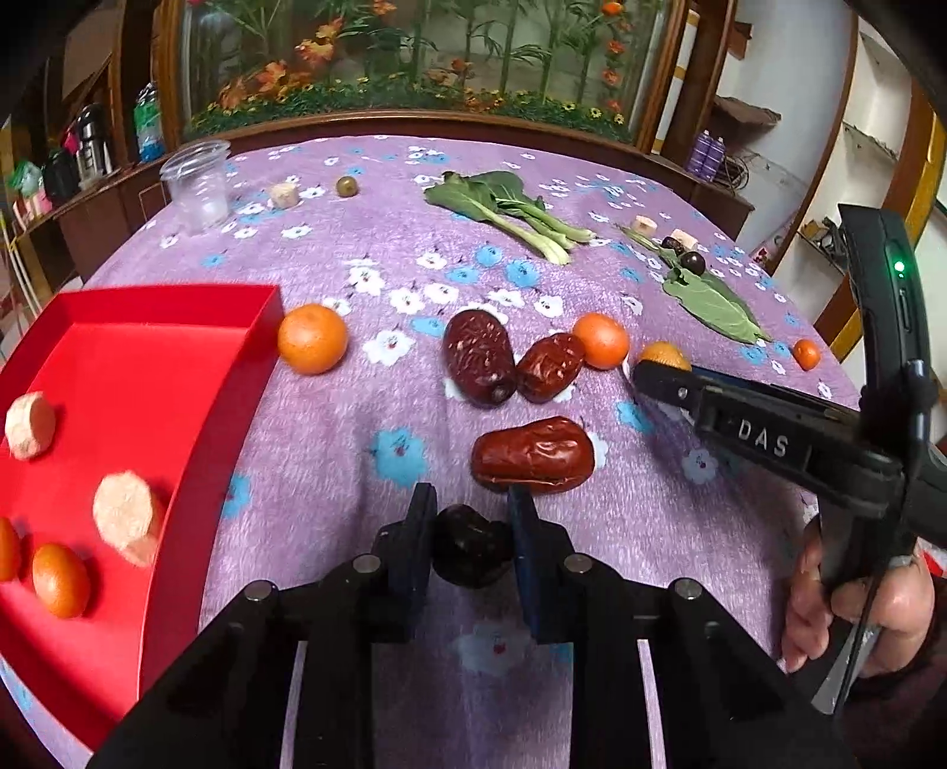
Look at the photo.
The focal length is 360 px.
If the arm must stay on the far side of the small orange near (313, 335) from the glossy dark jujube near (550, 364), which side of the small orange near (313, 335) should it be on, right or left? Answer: left
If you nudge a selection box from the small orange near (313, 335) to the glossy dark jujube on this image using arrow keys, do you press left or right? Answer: right
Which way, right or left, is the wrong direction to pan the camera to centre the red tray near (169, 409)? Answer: right
